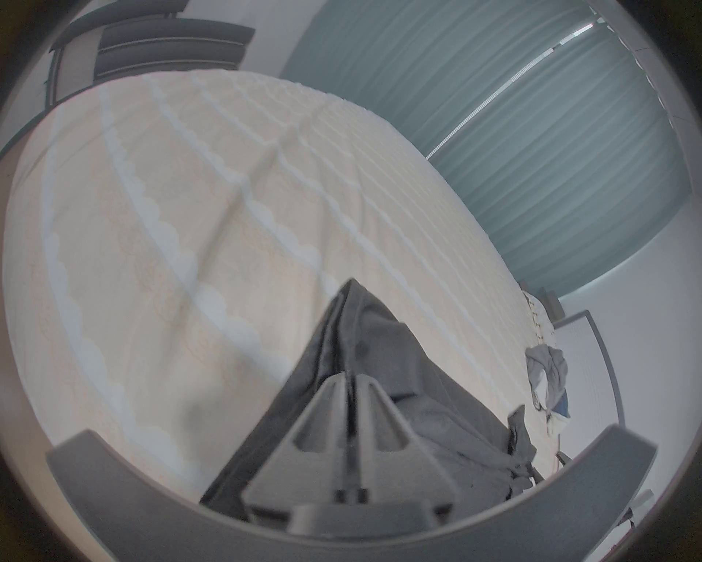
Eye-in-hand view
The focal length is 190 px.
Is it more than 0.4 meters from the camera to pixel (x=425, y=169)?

yes

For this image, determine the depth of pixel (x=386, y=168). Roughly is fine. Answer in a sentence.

Pixel (x=386, y=168) appears at a camera distance of 0.38 meters.

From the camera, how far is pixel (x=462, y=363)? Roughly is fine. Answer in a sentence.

Along the camera's viewing axis, pixel (x=462, y=363) is 0.22 meters out.

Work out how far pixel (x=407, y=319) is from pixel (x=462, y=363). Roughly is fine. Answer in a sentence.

Pixel (x=407, y=319) and pixel (x=462, y=363) sit about 0.12 meters from each other.

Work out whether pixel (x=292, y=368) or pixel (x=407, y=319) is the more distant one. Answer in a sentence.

Comparing how far pixel (x=292, y=368) and pixel (x=407, y=319) are from the camera, the farther is pixel (x=407, y=319).

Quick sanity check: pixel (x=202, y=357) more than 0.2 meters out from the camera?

no

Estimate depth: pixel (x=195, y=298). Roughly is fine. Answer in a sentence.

From where the picture was taken, pixel (x=195, y=298) is about 0.09 meters away.

